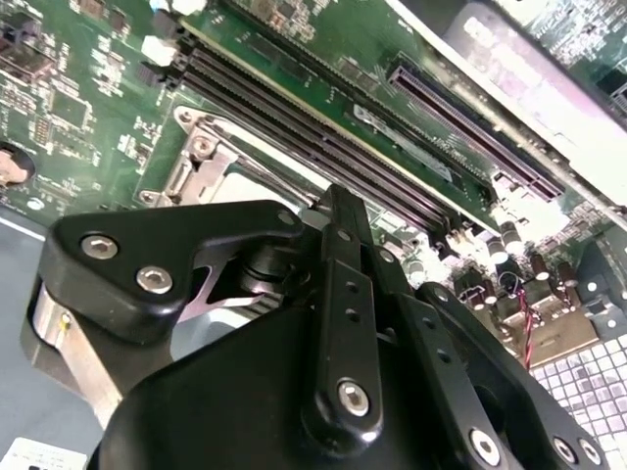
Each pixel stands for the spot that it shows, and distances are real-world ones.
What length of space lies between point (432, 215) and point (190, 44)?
0.125 meters

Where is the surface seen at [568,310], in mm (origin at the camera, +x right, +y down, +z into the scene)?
(133, 40, 199)

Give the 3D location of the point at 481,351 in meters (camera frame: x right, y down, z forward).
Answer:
(0.043, 0.030, 0.098)

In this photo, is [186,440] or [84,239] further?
[84,239]

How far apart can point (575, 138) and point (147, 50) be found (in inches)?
5.08

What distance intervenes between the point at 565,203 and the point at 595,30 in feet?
0.245

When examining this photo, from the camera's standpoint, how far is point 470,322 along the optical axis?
0.109 metres

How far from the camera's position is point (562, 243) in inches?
7.49

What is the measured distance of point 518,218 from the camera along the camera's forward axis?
183 mm

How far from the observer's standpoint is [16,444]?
167mm

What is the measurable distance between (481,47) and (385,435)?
72mm

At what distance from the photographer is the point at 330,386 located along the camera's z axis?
62 mm

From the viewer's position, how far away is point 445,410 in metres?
0.067

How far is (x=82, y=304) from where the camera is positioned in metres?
0.069

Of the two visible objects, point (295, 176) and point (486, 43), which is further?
point (295, 176)

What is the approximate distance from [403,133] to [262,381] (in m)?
0.114

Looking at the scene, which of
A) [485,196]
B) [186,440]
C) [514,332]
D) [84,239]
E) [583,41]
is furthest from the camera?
[514,332]

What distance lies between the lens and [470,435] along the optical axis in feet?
0.209

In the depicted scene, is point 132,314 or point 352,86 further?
point 352,86

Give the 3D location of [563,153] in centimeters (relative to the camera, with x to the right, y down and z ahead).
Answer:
(5.5, -1.7, 8.4)

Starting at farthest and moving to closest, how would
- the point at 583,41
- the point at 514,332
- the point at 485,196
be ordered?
the point at 514,332
the point at 485,196
the point at 583,41

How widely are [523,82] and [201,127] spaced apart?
0.126 meters

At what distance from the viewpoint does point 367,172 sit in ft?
0.560
